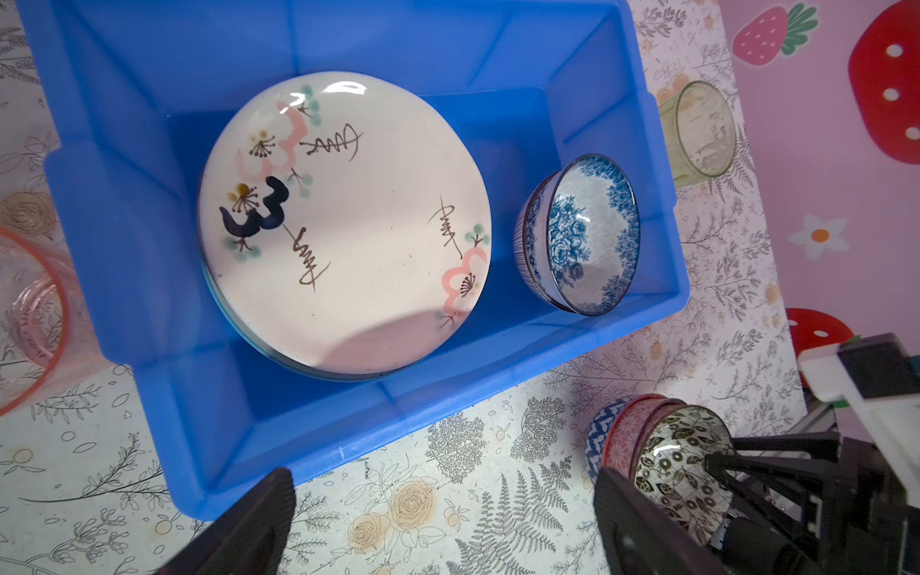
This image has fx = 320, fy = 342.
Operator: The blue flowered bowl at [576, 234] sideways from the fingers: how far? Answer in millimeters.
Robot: Estimate: 126 mm right.
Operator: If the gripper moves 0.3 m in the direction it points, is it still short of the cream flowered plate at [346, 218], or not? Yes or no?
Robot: No.
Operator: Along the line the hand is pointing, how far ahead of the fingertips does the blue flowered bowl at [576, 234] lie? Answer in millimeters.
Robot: Looks like 235 mm.
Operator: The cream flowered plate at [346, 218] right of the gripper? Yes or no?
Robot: No.
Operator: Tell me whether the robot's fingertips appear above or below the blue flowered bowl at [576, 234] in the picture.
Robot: In the picture, the robot's fingertips are below the blue flowered bowl at [576, 234].
